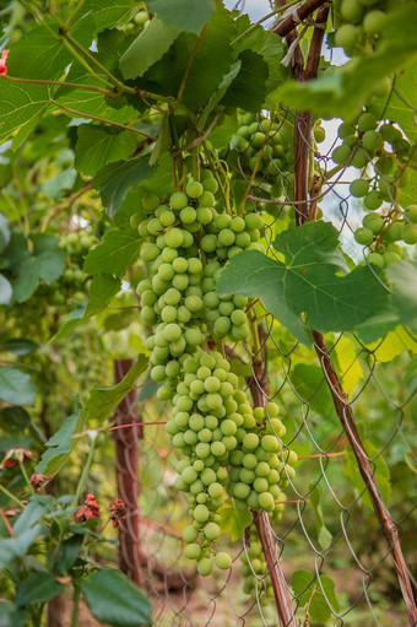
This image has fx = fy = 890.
What's the camera depth reading for the grape leaf at (307, 282)?
a: 59.2 centimetres b: 86.2 centimetres c: 125.6 centimetres
Answer: a
Could you check if point (77, 38) is closer to the camera than 100 centimetres?
a: No b: Yes
Answer: b
Does point (280, 155) appear closer to the camera than the grape bunch at (205, 373) in this picture?
a: No b: Yes
Answer: a
Tell me the distance from the viewpoint to point (180, 410).
a: 27.2 centimetres b: 41.2 centimetres c: 62.6 centimetres d: 17.9 centimetres
Answer: c
What's the z-distance of point (162, 193) from the camera?
a: 40.5 centimetres b: 68.4 centimetres
Answer: b
